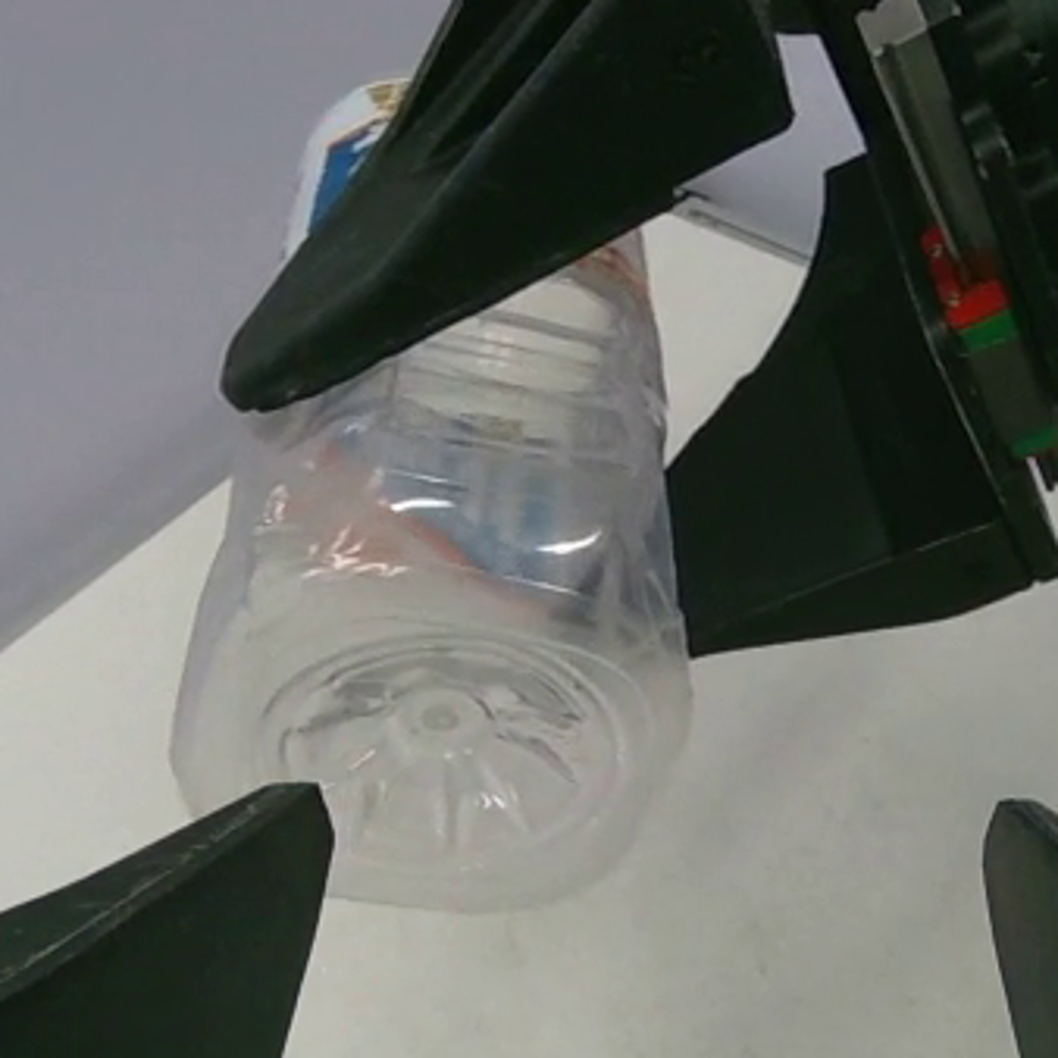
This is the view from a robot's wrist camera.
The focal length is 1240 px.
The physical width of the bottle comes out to 5.5 cm.
